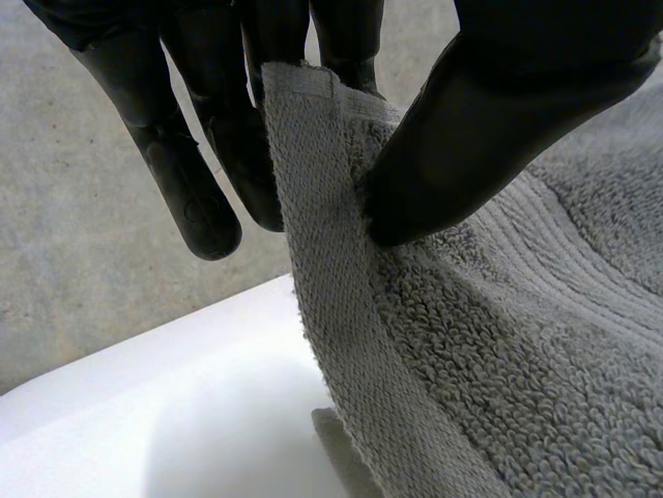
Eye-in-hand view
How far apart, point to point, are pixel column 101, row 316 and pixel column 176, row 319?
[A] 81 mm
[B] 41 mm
A

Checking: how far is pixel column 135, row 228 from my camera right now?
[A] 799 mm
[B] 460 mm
B

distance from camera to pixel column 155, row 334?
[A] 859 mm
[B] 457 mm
B

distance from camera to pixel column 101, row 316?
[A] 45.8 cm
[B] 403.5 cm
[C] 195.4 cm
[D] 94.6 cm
A

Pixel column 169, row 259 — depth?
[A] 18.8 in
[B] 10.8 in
A

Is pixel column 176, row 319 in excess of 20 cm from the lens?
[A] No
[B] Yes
B

